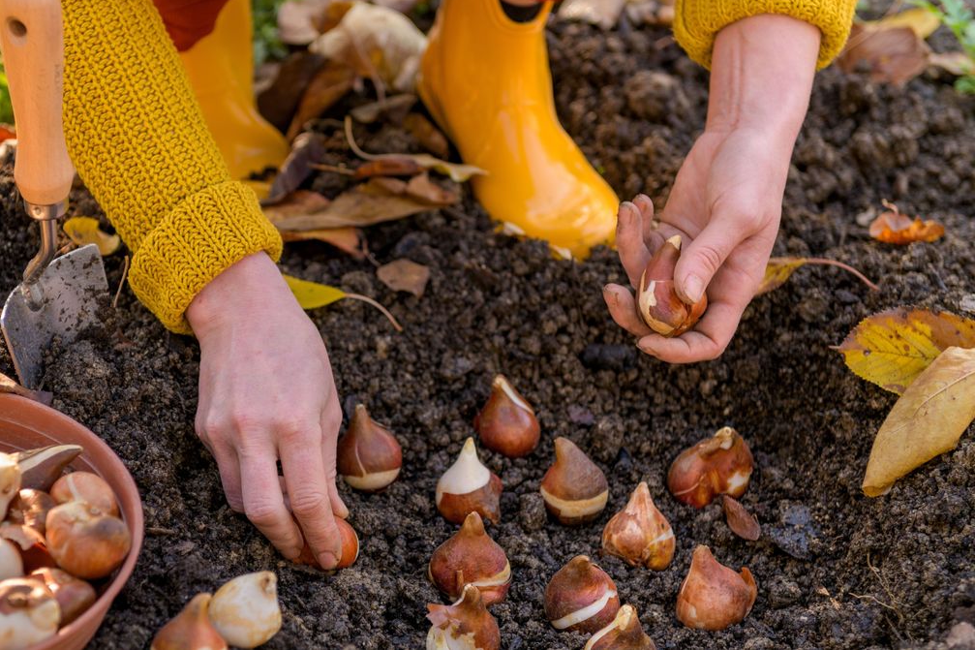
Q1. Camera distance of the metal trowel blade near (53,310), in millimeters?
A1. The camera is 973 mm from the metal trowel blade near (53,310).

